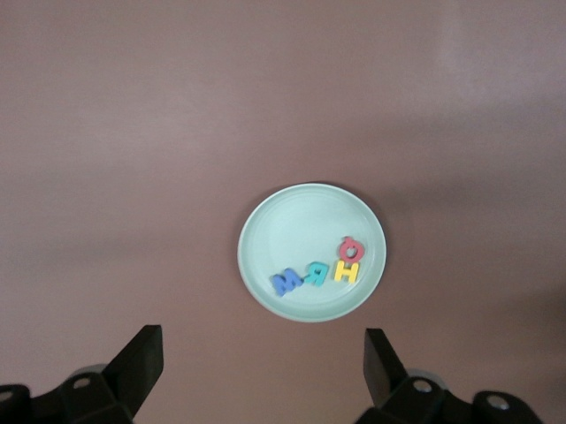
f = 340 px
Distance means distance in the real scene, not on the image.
Work out how far pixel (179, 391) is from pixel (128, 187). A rough figure will do. Don't use digits.
Answer: Thirty-four centimetres.
How far into the scene is pixel (338, 399), counting from the camera? A rough figure will do. Don't use digits.
Answer: Fifty-six centimetres.
How far back from the lens is pixel (329, 273)? A rough figure will do. Don't use digits.
Answer: Fifty centimetres.
What is the depth value of pixel (269, 279)? A rough figure will do. Don't use digits.
Answer: Fifty centimetres.
distance from camera to pixel (515, 302)? A rough figure will do. Don't use digits.
Answer: Fifty centimetres.
